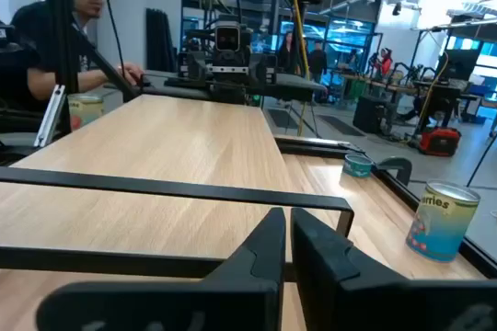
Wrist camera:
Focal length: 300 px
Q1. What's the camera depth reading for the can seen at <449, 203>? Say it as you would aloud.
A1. Thirty-nine centimetres

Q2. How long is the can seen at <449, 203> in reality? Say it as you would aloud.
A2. Eleven centimetres

